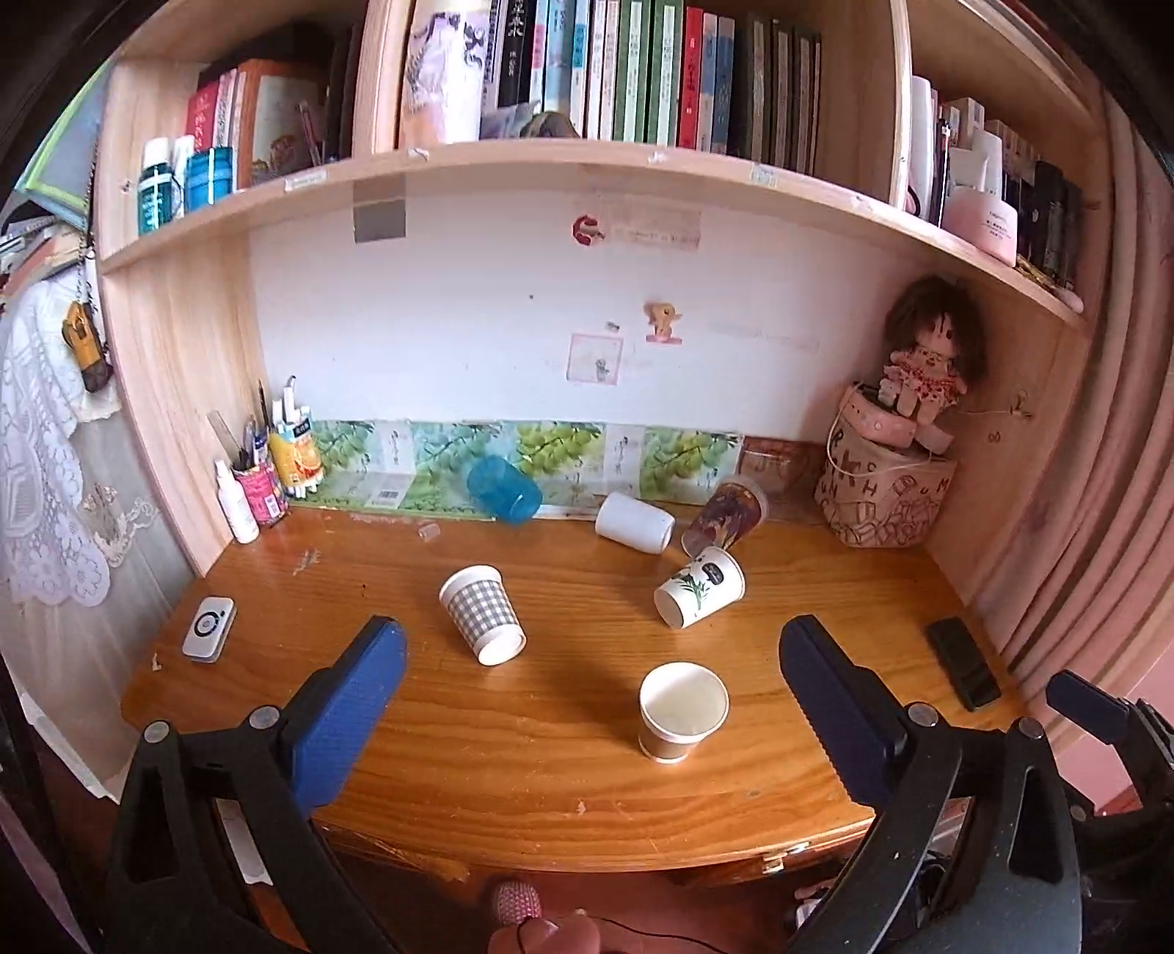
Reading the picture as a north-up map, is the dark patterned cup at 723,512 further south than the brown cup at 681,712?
no
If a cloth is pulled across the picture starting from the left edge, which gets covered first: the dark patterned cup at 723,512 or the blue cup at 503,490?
the blue cup
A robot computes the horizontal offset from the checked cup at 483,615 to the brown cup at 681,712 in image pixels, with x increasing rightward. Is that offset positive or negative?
positive
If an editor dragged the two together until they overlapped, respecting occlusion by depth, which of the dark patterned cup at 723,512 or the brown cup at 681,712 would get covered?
the dark patterned cup
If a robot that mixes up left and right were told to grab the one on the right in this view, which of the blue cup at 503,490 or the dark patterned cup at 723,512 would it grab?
the blue cup
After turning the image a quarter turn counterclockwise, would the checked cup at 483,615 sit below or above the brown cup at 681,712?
below
